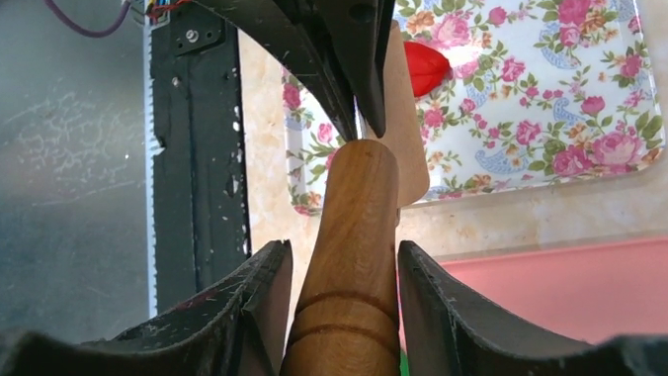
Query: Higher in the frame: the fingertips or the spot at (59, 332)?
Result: The fingertips
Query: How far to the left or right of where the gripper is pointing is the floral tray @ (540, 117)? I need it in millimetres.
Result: Right: 151 millimetres
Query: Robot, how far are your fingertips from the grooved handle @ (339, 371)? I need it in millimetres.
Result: 58 millimetres
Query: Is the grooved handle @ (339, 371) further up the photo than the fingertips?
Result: No
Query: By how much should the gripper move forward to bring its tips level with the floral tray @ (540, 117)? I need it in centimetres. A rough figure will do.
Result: 18 centimetres
